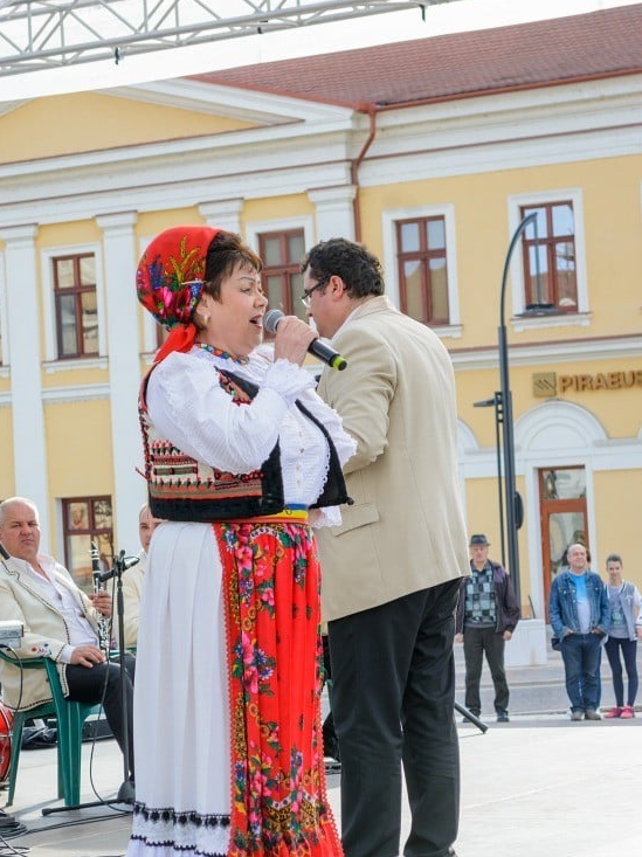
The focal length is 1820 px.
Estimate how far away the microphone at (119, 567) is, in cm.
821.9
